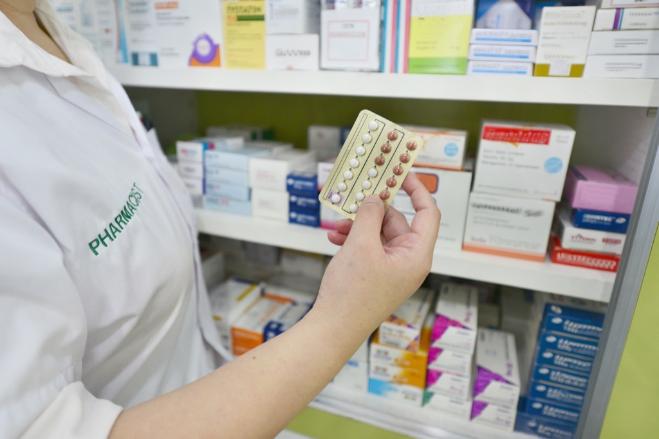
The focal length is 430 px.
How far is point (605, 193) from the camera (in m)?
0.746
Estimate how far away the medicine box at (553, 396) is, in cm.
83.9
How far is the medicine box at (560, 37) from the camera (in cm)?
69.4
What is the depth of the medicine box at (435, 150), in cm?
80.1
